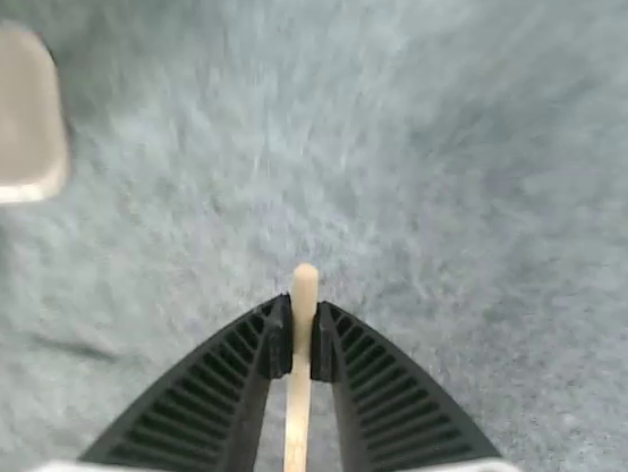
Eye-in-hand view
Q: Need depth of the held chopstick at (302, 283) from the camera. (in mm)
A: It's about 130 millimetres away.
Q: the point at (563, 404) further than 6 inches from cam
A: yes
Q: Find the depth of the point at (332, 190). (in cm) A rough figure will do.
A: I'd say 25 centimetres.
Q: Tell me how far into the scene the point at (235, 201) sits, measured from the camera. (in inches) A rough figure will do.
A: Around 10 inches.
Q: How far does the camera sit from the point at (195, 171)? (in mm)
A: Roughly 251 millimetres.
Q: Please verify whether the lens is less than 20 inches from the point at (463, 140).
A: yes
